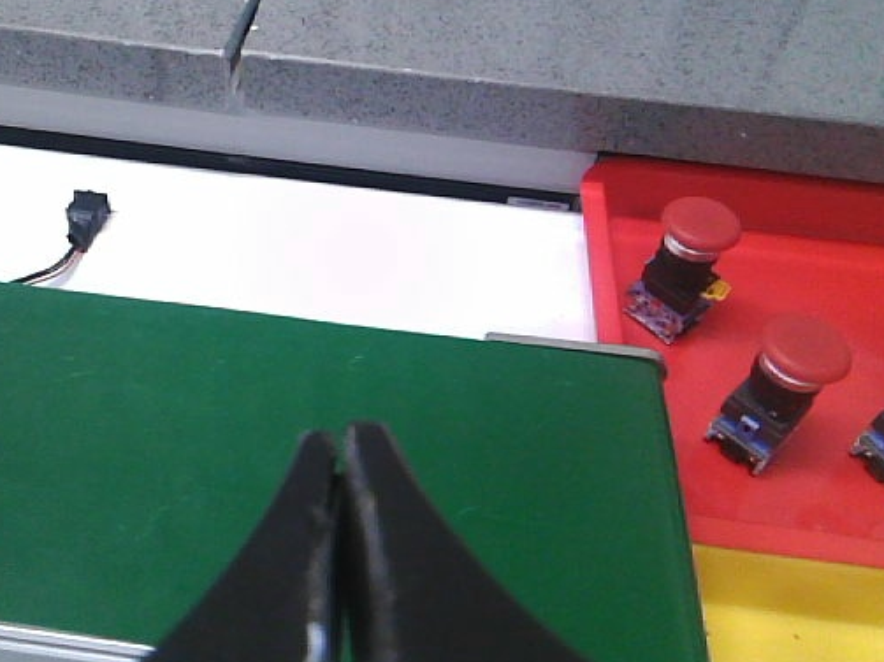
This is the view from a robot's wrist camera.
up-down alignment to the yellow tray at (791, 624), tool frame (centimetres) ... down: 20
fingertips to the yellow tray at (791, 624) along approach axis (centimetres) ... 19
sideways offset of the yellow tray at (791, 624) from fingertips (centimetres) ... right: 19
